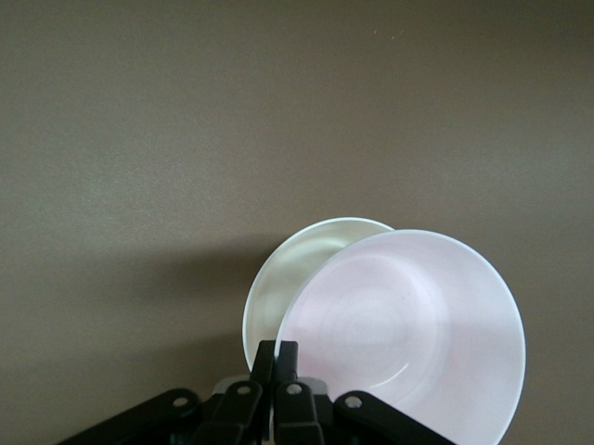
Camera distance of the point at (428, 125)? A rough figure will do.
0.27 m
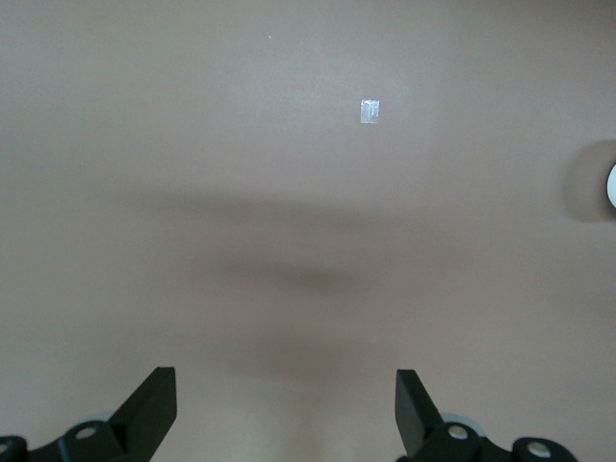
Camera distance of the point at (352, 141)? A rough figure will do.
0.52 m
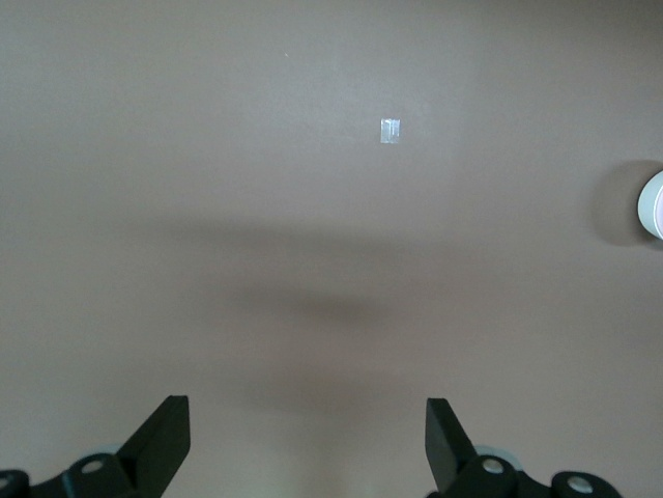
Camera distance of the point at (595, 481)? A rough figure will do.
0.09 m
